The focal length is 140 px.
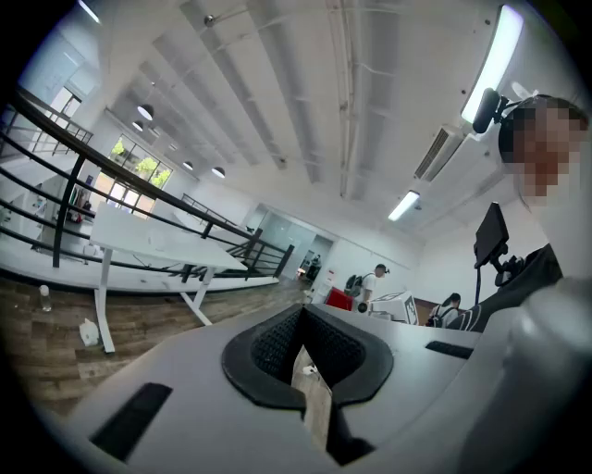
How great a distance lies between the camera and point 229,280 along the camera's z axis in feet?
8.21

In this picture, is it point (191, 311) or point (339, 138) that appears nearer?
point (191, 311)

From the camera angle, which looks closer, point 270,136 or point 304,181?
point 270,136

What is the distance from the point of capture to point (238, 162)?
240.28 inches

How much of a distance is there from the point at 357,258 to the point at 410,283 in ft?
5.76

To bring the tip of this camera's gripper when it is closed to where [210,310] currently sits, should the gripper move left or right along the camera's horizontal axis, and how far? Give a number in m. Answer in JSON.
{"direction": "left", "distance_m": 1.141}

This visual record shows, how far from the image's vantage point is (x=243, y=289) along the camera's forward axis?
2.71 meters

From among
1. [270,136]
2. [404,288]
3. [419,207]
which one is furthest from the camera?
[270,136]

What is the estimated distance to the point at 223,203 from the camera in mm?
5891

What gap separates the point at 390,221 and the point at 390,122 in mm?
3046

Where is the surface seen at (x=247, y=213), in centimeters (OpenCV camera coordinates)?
(-214.9, -94.6, 561.8)

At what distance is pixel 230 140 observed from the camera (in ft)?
14.22

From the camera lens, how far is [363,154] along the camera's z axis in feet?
8.87

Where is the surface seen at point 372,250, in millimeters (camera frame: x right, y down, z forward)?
(2203, 436, 3895)

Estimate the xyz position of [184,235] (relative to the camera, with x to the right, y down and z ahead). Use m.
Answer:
(-1.085, -0.003, 1.113)

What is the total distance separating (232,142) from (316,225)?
4.47 meters

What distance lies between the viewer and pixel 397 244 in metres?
3.73

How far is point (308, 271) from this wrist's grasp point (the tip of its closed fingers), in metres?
6.57

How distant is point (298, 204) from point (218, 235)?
2.84 meters

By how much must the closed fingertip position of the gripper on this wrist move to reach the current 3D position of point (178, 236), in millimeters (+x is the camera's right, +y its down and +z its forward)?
(-1046, -48, 885)

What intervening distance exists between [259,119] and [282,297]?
507.4 centimetres

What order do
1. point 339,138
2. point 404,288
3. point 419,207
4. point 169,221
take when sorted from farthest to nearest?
point 404,288 > point 339,138 > point 419,207 > point 169,221

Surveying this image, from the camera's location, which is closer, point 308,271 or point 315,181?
point 315,181

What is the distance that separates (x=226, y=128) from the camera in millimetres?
3895

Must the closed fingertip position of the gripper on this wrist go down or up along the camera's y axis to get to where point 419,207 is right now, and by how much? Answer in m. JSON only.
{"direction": "up", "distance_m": 0.606}

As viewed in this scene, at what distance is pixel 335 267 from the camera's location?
4.04 m

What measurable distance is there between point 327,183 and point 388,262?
10.915 feet
